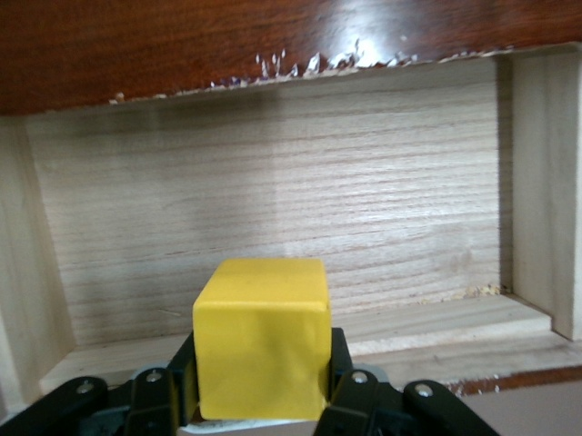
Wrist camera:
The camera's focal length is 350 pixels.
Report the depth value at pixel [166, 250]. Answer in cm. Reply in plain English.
The range from the camera to pixel [166, 250] is 20.4 cm.

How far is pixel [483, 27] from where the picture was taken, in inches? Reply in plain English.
The distance between the lens and pixel [483, 27] is 5.5 in.

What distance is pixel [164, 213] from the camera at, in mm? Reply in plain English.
The distance from the camera to pixel [164, 213] is 201 mm.

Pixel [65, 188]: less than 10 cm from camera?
no

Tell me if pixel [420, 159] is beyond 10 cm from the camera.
yes

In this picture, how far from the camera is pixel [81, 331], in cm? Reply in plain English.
In this image, the depth of pixel [81, 331] is roughly 20.7 cm.

